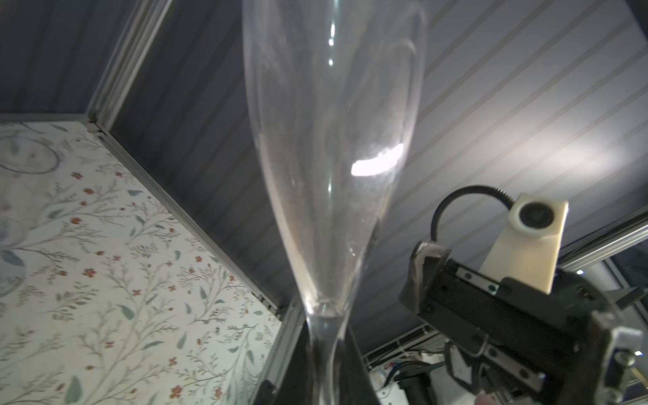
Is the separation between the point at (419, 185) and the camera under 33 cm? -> No.
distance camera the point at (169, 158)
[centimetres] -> Depth: 63.1 cm.
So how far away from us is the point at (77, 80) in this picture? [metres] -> 0.522 m.
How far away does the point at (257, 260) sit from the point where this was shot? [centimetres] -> Looks like 68.3 cm.
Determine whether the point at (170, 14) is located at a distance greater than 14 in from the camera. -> Yes.
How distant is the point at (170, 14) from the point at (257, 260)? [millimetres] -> Estimated: 604 mm.
